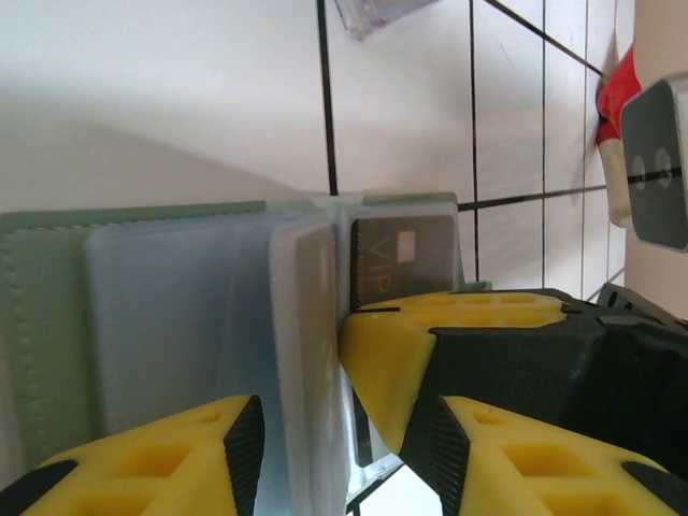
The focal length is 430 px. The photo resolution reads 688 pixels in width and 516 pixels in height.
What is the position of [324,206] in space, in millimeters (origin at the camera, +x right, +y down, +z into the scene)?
(-6, -17, 133)

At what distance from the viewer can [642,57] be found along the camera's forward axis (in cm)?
49.7

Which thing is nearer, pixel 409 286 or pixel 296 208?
pixel 296 208

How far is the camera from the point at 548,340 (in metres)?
0.10

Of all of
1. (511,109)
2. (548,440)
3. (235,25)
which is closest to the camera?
(548,440)

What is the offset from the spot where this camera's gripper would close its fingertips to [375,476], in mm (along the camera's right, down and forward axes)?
(11, 48, 66)

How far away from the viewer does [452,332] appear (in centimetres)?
10.3

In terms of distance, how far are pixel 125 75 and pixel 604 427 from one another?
0.434 feet

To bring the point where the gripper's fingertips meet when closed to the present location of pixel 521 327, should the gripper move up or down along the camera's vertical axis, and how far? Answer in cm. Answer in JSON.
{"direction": "up", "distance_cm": 1.7}

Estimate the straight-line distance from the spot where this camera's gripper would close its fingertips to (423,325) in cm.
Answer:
3.4

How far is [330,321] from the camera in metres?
0.13

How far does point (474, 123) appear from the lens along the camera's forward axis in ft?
0.67

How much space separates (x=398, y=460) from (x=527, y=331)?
0.10 meters

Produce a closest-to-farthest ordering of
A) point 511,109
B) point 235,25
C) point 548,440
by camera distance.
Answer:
1. point 548,440
2. point 235,25
3. point 511,109

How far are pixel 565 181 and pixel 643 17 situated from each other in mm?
339

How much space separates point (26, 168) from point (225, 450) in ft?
0.20

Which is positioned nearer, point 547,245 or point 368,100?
point 368,100

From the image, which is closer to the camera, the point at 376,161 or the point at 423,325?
the point at 423,325

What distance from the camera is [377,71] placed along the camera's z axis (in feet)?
0.49

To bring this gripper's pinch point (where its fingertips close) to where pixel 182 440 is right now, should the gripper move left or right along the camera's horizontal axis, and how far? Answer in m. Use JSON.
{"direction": "left", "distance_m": 0.028}

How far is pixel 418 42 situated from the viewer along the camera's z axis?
166mm

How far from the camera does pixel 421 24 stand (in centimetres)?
16.7

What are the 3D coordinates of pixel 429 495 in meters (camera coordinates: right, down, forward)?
(0.040, 0.107, 0.192)

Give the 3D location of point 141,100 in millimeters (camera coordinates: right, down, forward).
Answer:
(-43, -35, 91)

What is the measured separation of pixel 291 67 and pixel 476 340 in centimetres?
9.0

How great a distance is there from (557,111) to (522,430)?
0.28m

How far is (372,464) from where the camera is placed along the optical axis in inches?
6.18
